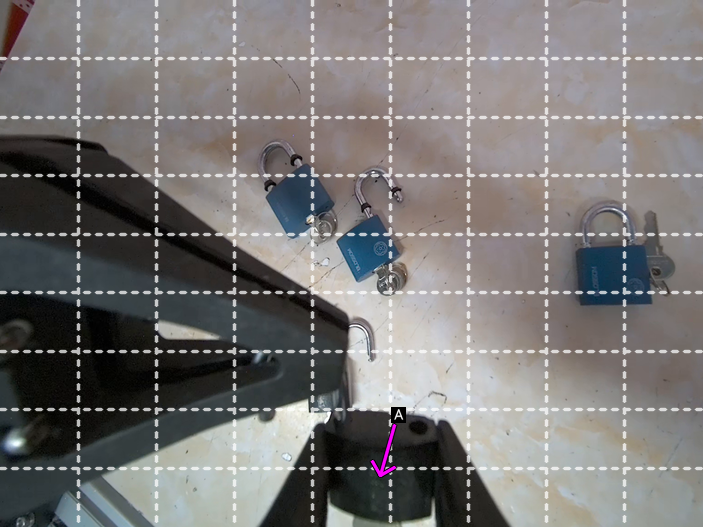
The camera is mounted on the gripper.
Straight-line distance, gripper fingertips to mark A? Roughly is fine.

1 cm

